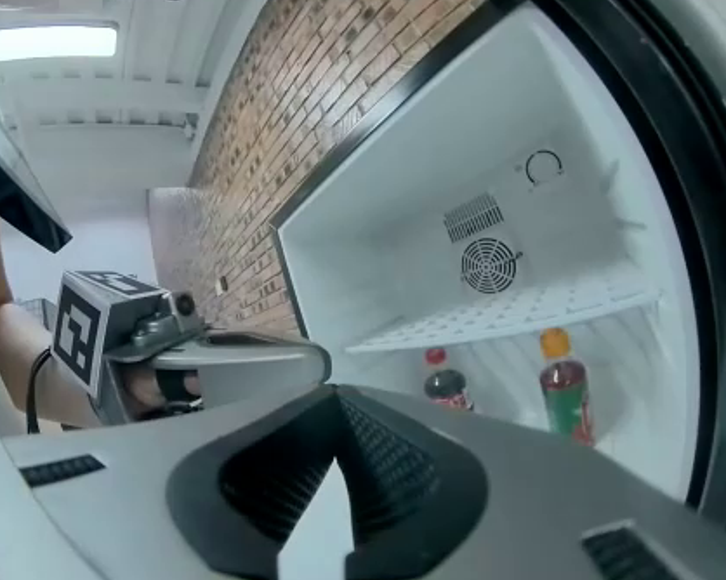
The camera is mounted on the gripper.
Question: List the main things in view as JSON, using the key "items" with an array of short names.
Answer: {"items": ["fridge", "shelf", "bottles", "brick wall", "ceiling light", "grippers", "black-and-white square markers"]}

Question: Between pixel (183,188) and the point at pixel (442,382), what's the distance (millimetres)? No need to be exact.
Answer: approx. 2565 mm

Question: Is pixel (403,214) or pixel (178,35) the nearer one?
Answer: pixel (403,214)

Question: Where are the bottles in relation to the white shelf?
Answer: Under the shelf

Question: From where this photo was taken, how far away is the point at pixel (442,382) (millimetres)? No need to be exact.
Answer: approx. 364 mm

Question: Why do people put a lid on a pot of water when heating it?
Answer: It boils faster

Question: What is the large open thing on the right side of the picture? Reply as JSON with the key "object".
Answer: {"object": "fridge"}

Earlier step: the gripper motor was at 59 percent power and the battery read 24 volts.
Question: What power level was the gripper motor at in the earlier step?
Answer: The gripper motor was at 59 percent power.

